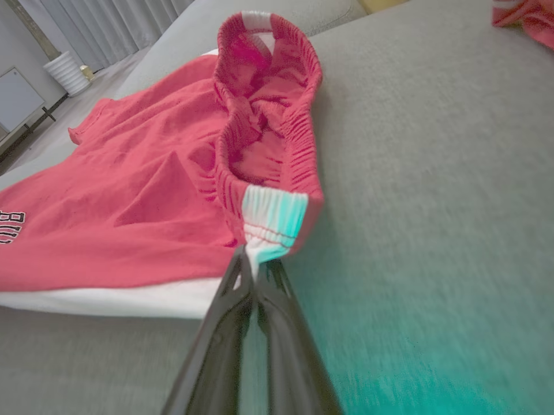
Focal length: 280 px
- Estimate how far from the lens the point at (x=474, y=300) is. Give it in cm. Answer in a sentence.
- The point at (x=474, y=300) has a depth from the camera of 9.3 centimetres.
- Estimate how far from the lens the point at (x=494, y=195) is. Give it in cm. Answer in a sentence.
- The point at (x=494, y=195) has a depth from the camera of 11.3 centimetres.
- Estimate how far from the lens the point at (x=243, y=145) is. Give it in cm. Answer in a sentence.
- The point at (x=243, y=145) has a depth from the camera of 16.1 centimetres.
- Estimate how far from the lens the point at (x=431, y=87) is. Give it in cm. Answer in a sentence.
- The point at (x=431, y=87) has a depth from the camera of 16.8 centimetres.
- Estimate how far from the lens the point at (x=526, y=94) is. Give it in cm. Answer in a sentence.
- The point at (x=526, y=94) has a depth from the camera of 14.2 centimetres.
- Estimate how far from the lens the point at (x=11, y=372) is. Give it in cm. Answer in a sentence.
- The point at (x=11, y=372) has a depth from the camera of 13.1 centimetres.
